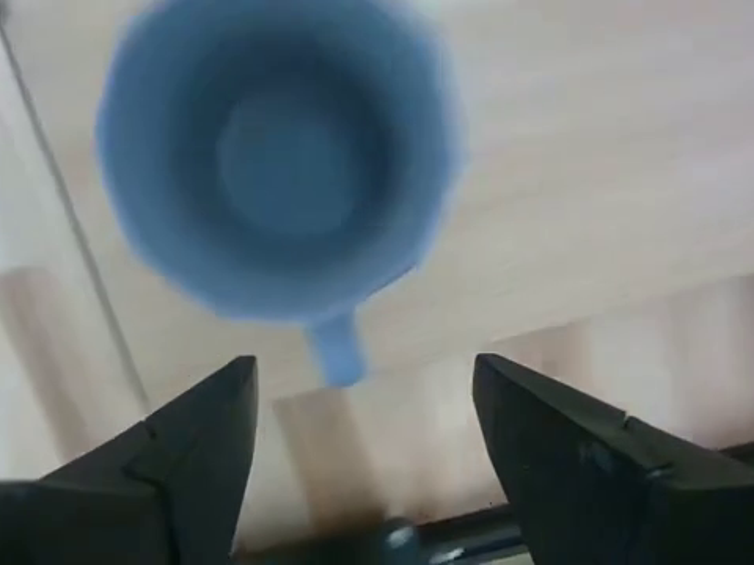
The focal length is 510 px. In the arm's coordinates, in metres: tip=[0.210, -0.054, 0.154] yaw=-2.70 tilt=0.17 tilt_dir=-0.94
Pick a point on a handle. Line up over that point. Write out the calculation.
Handle: pixel (335, 344)
Where the gripper would land: (358, 325)
Error right in the image ≈ -0.007 m
Error up in the image ≈ -0.006 m
Image right, in the arm's axes = (cos(yaw), sin(yaw)) = (cos(-2.70), sin(-2.70)) = (-0.904, -0.427)
Image up, in the arm's axes = (-sin(yaw), cos(yaw)) = (0.427, -0.904)
Move = error right · image right + error up · image up = -0.007 · (-0.904, -0.427) + (-0.006) · (0.427, -0.904) = (0.004, 0.008) m
New position = tip + move = (0.210, -0.054) + (0.004, 0.008) = (0.214, -0.046) m
Distance to move = √(0.004² + 0.008²) = 0.009 m
Lined up to begin with (within 0.02 m)? 0.009 < 0.02, so yes
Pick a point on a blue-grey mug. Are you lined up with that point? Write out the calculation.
Blue-grey mug: pixel (275, 148)
Where the gripper would land: (358, 325)
Error right in the image ≈ -0.033 m
Error up in the image ≈ 0.055 m
Image right, in the arm's axes = (cos(yaw), sin(yaw)) = (cos(-2.70), sin(-2.70)) = (-0.904, -0.427)
Image up, in the arm's axes = (-sin(yaw), cos(yaw)) = (0.427, -0.904)
Move = error right · image right + error up · image up = -0.033 · (-0.904, -0.427) + 0.055 · (0.427, -0.904) = (0.053, -0.036) m
New position = tip + move = (0.210, -0.054) + (0.053, -0.036) = (0.263, -0.090) m
Distance to move = √(0.053² + (-0.036)²) = 0.064 m
Lined up (within 0.02 m)? 0.064 ≥ 0.02, so no
